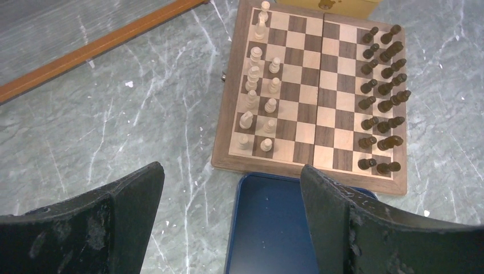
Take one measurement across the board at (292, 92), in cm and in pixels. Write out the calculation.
Actual size: about 28.8 cm
Edge pixels: (225, 82), (405, 110)
Apparent size = sqrt((405 - 225)^2 + (110 - 82)^2) = 182 px
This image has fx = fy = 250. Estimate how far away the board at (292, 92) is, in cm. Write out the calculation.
Depth = focal length * actual size / apparent size = 250 * 28.8 / 182 = 39.6 cm
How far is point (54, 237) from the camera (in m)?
0.06
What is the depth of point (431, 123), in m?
0.41
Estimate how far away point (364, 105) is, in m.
0.38
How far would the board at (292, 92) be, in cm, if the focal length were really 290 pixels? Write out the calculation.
Depth = focal length * actual size / apparent size = 290 * 28.8 / 182 = 45.9 cm
